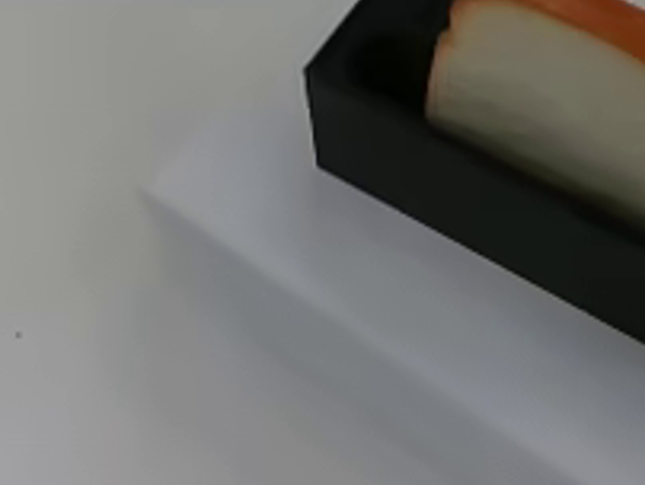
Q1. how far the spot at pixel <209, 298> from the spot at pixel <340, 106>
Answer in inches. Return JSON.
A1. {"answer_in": 6.6}

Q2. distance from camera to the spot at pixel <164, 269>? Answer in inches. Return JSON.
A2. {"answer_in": 21.3}

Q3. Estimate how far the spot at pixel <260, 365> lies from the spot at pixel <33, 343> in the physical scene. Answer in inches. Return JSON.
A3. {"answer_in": 4.8}

